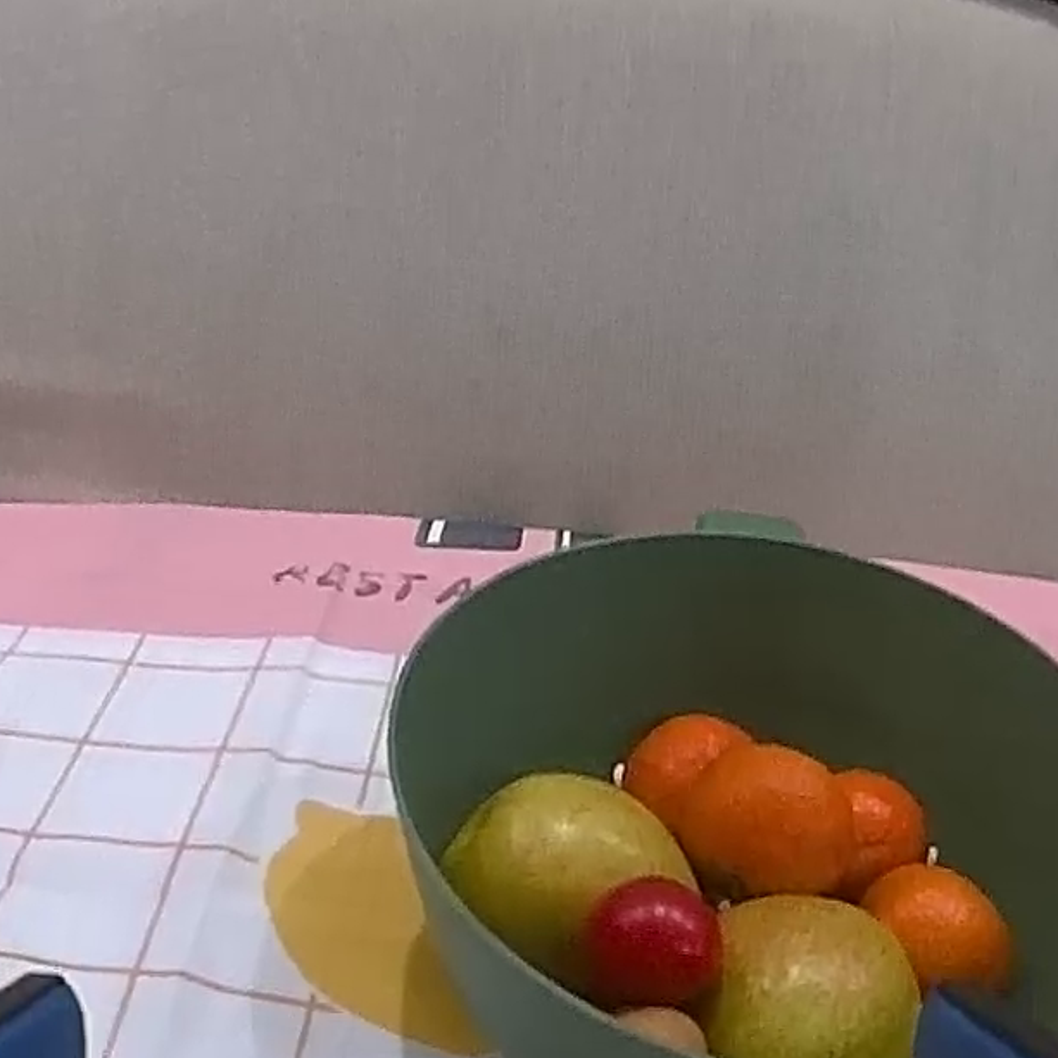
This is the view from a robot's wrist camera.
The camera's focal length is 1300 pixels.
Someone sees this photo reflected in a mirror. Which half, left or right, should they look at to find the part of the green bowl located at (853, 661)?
left
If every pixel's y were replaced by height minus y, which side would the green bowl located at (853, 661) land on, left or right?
right
